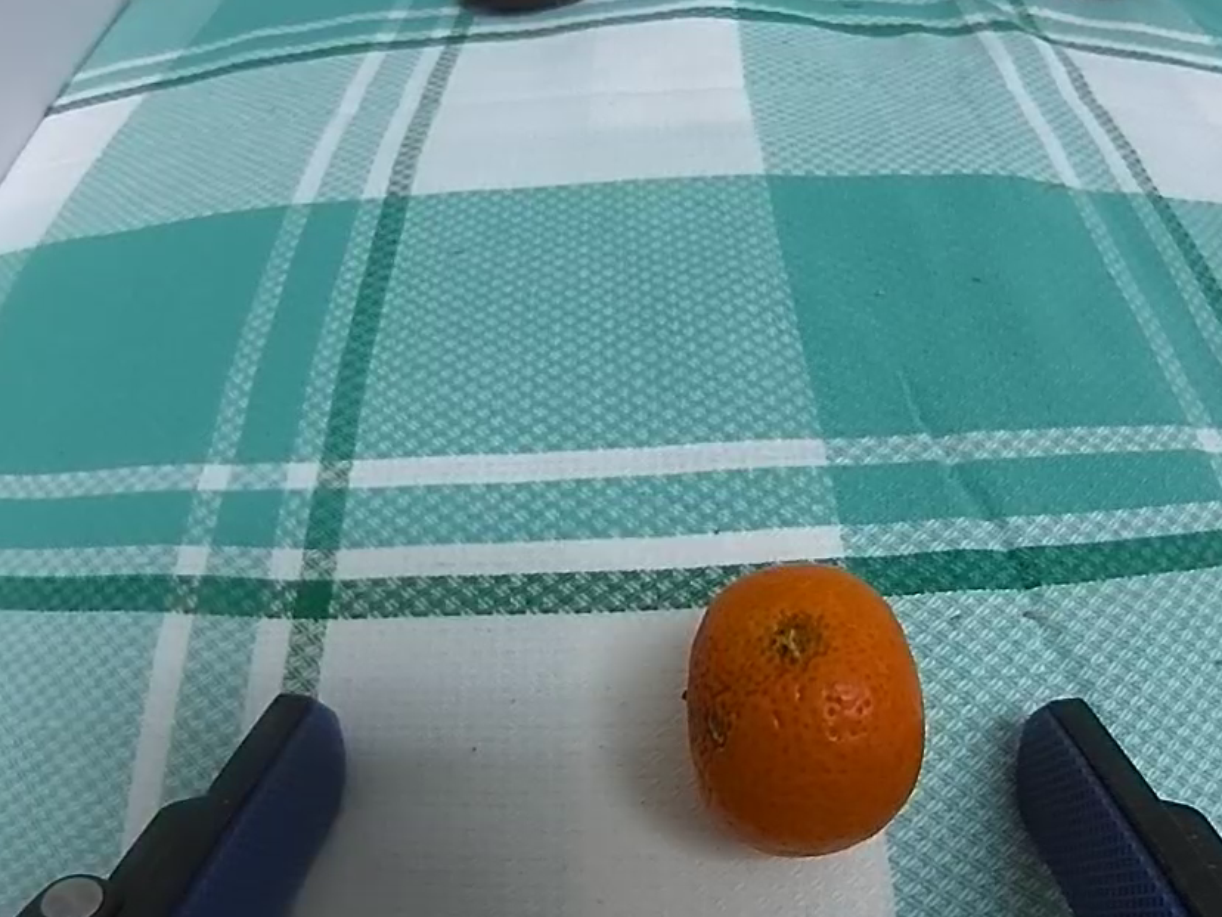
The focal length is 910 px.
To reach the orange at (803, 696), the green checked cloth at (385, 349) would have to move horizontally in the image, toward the right.
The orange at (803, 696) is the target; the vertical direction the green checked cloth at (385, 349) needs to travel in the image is down.
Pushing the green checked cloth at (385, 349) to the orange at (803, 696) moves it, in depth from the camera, closer
